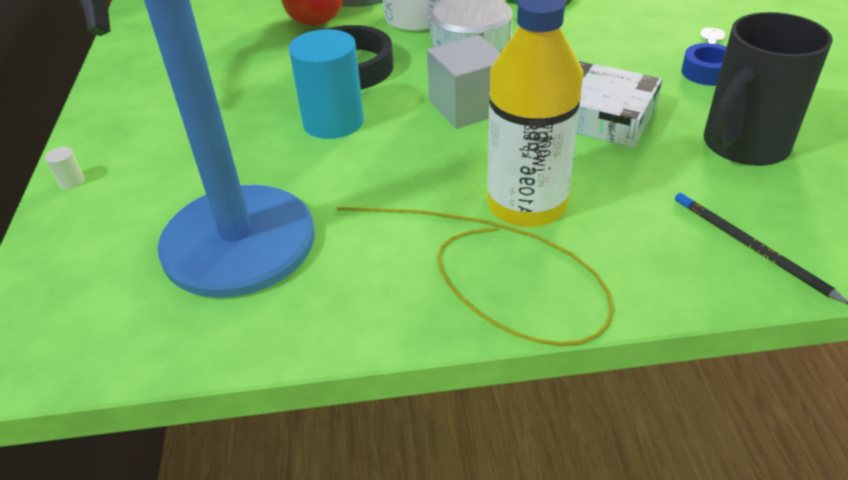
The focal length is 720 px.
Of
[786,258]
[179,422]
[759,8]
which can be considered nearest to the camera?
[179,422]

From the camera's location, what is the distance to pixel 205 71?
1.448ft

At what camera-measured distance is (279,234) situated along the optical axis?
0.530 metres

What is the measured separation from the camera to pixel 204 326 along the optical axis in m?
0.486

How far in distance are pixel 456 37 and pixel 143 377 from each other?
1.447ft

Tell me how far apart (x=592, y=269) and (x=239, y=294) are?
247mm

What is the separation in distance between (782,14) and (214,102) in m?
0.439

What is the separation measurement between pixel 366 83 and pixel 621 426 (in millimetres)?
1063

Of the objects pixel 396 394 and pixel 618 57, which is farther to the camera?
pixel 618 57

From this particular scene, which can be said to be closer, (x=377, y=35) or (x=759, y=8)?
(x=377, y=35)

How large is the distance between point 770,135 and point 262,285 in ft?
1.334

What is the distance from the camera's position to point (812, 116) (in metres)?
0.635

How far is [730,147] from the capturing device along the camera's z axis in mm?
587

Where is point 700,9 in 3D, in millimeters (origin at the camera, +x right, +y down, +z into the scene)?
(304, -253, 793)

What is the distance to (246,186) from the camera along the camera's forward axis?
573 millimetres

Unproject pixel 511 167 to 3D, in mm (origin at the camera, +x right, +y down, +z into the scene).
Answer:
(62, -51, 513)

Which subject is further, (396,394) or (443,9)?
(443,9)

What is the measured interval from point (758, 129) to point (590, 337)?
239 mm

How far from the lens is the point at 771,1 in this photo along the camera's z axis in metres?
0.800

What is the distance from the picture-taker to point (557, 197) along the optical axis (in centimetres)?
53.3

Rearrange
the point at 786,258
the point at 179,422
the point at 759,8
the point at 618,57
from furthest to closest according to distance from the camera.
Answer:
the point at 759,8
the point at 618,57
the point at 786,258
the point at 179,422

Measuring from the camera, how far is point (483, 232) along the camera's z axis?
54.2 cm

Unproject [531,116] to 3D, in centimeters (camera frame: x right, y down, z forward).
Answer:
(7.1, -8.2, 47.8)
